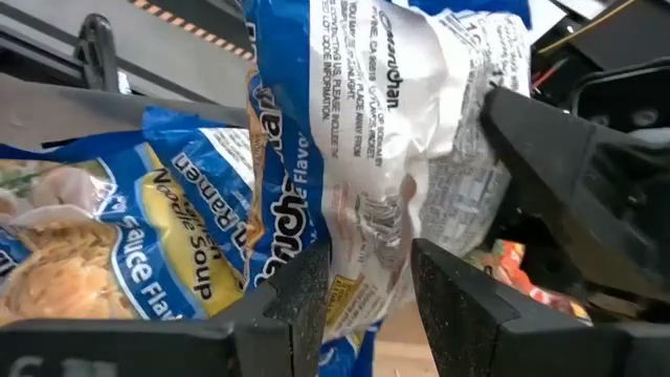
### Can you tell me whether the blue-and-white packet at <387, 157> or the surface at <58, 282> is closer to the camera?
The closer one is the blue-and-white packet at <387, 157>.

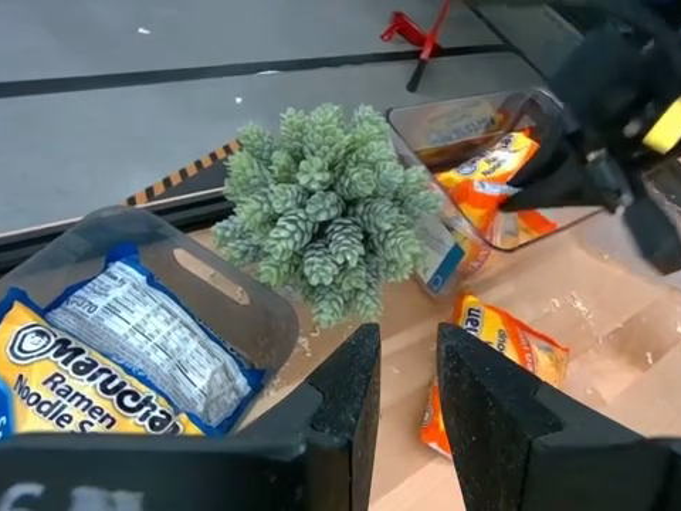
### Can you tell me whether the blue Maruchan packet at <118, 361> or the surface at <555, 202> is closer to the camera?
The closer one is the blue Maruchan packet at <118, 361>.

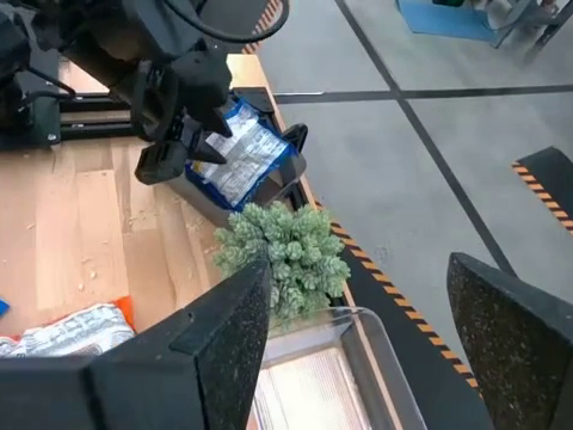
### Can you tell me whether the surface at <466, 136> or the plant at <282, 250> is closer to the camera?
The closer one is the plant at <282, 250>.

